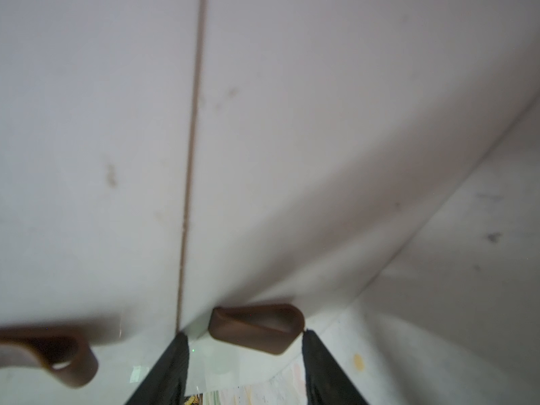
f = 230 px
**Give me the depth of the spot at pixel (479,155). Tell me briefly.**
That's 7.0 centimetres.

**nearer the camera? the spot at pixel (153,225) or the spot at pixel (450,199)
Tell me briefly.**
The spot at pixel (153,225) sits closer.

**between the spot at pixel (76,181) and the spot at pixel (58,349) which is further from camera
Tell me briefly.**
The spot at pixel (58,349) sits farther back.

